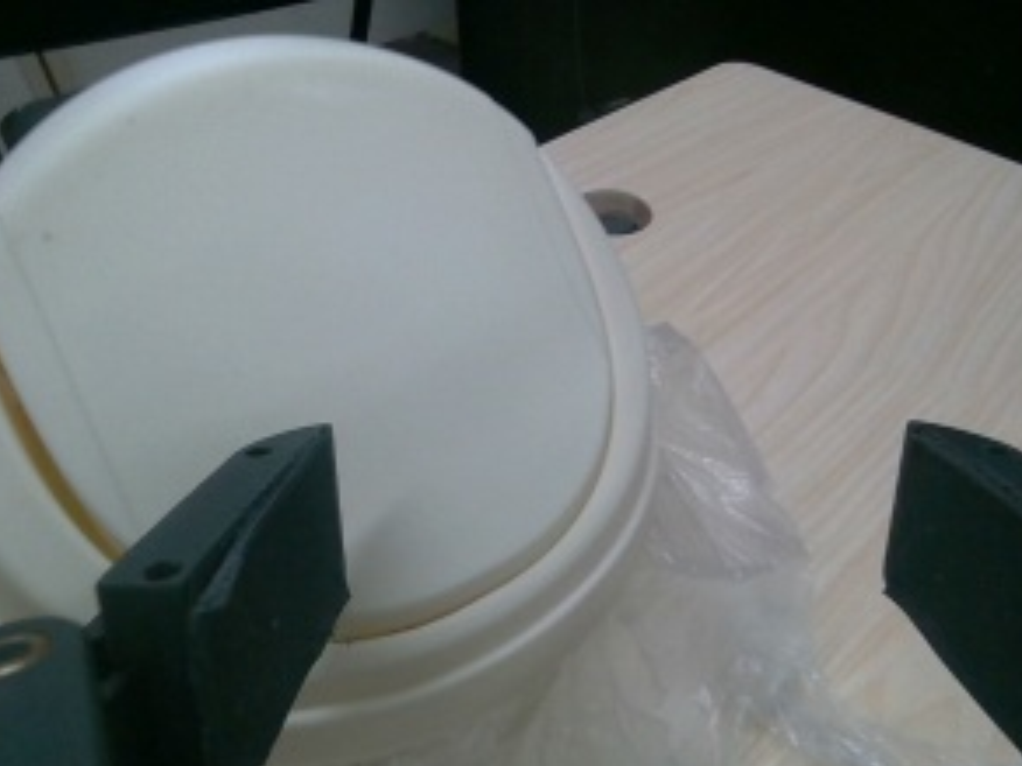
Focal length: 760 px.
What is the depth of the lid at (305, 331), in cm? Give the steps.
Real size ≈ 9.2 cm
Opposite edges: (53, 458), (557, 206)
Size in the image = √((557 − 53)² + (458 − 206)²) = 563 px
Distance = focal length × real size / size in the image = 760 × 9.2 / 563 = 12.4 cm
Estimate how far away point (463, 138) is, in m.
0.133
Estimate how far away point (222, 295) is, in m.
0.112
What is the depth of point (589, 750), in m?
0.174
